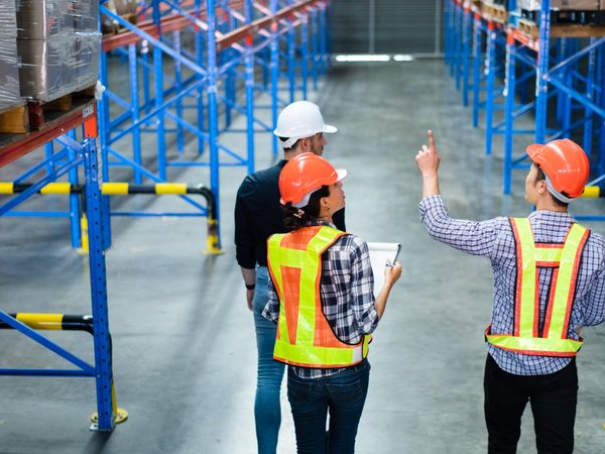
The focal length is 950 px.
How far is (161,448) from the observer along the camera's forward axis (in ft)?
19.0

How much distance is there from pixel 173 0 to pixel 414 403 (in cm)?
787

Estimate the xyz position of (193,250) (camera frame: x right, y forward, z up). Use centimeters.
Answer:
(-117, 1017, -25)

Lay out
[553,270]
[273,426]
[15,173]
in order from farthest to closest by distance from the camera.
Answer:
1. [15,173]
2. [273,426]
3. [553,270]

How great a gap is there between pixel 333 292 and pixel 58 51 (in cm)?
181

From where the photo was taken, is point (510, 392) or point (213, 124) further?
point (213, 124)

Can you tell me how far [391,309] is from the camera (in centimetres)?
831

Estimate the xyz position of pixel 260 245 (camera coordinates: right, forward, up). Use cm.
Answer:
(-22, 497, -10)

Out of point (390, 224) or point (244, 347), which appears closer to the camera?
point (244, 347)

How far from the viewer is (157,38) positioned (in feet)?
38.1

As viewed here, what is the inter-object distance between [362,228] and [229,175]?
141 inches

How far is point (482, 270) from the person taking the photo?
30.8 ft

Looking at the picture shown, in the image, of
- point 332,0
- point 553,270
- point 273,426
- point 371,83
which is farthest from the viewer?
point 332,0

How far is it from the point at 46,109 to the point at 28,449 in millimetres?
2148

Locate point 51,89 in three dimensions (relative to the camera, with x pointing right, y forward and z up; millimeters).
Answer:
(-1189, 4498, 653)

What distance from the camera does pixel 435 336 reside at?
25.2 ft

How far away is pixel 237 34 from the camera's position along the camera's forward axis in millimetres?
12014

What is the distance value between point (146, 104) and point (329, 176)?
34.3 feet

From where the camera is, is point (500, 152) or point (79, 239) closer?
point (79, 239)

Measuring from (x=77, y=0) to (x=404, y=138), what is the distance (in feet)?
40.3

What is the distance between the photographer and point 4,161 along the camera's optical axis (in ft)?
13.9

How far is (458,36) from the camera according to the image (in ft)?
71.7

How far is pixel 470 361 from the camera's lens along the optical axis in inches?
281
